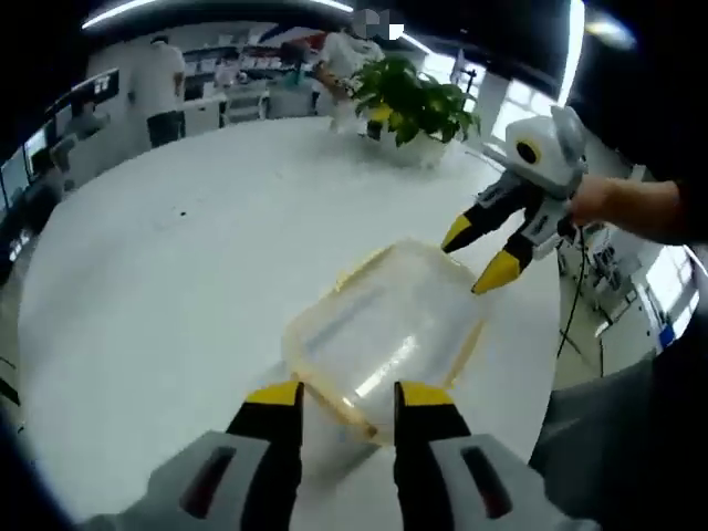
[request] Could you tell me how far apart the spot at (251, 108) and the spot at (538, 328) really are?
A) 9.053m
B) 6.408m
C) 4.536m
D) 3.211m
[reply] D
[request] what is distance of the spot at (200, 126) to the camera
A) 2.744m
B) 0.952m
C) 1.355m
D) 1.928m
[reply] D
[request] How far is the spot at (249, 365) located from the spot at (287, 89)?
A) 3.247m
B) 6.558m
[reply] A
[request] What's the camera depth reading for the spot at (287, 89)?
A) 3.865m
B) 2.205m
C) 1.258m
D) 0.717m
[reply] B
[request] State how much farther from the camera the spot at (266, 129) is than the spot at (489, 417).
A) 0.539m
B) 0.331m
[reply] A
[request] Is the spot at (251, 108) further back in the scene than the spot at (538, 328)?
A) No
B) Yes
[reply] B
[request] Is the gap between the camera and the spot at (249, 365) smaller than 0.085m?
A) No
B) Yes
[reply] A
